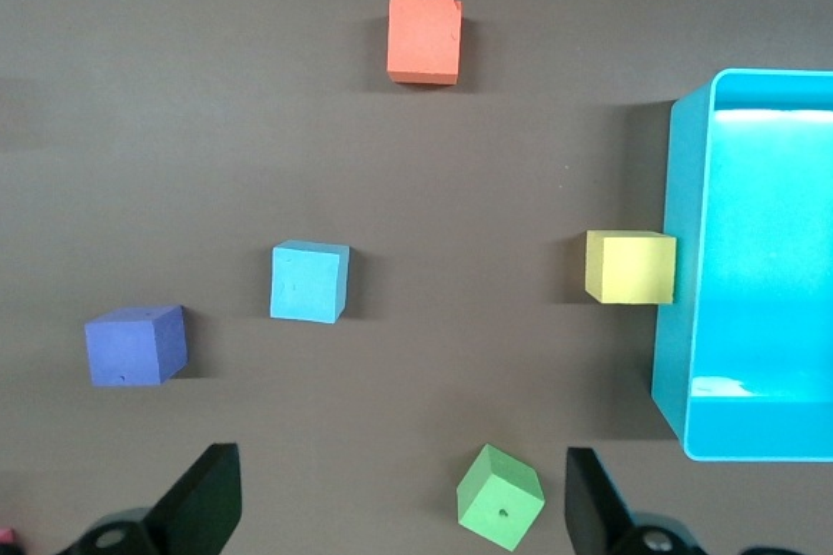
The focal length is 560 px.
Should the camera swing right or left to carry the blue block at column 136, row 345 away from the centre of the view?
right
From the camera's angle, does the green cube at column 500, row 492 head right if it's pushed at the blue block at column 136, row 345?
no
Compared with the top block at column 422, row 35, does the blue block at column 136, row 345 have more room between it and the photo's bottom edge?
no
